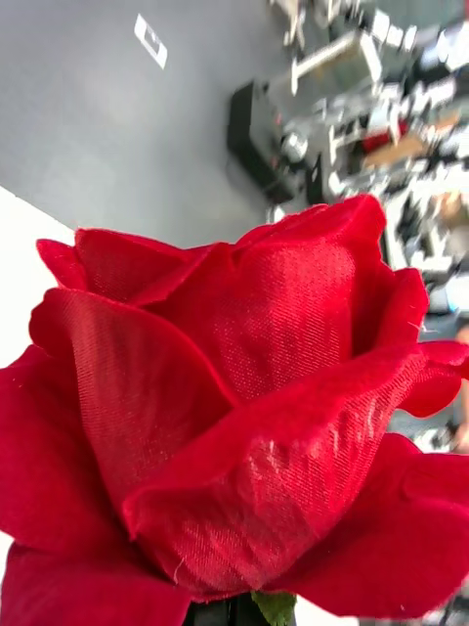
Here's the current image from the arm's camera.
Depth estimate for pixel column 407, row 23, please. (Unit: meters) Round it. It's about 3.85 meters away.
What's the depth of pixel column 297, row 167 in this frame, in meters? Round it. That's 2.96 meters.
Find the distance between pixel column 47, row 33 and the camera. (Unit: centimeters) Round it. I'd estimate 150 centimeters.
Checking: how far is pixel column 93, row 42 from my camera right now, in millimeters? It's roughly 1699 millimeters from the lens.
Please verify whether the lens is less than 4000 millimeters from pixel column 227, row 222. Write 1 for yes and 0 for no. 1
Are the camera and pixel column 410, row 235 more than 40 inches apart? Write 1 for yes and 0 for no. 1
